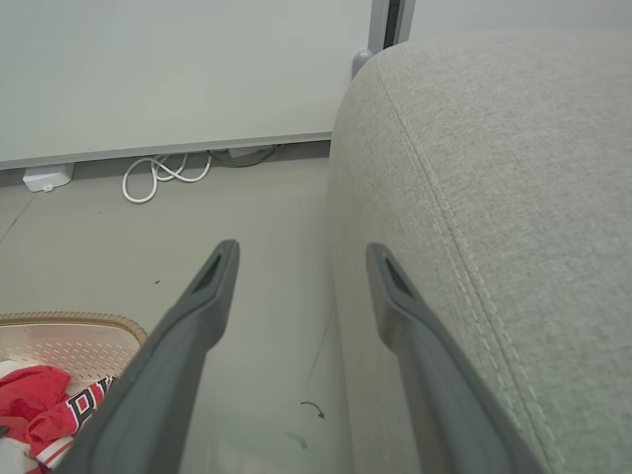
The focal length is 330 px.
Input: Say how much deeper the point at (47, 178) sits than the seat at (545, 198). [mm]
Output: Approx. 533 mm
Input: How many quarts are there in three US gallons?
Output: There are 12 quarts in three US gallons.
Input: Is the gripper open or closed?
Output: The gripper is open.
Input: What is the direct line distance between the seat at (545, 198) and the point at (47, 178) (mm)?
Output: Approx. 898 mm
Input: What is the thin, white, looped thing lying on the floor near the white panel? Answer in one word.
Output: Cable
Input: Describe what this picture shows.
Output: A gripper's two grey fingers hang over a smooth grey floor, with a light grey fabric-covered piece of furniture on the right, a basket holding red and white cloth at the lower left, and a white cable near a white panel at the back.
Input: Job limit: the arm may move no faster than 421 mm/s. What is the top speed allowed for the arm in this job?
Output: 421 mm/s
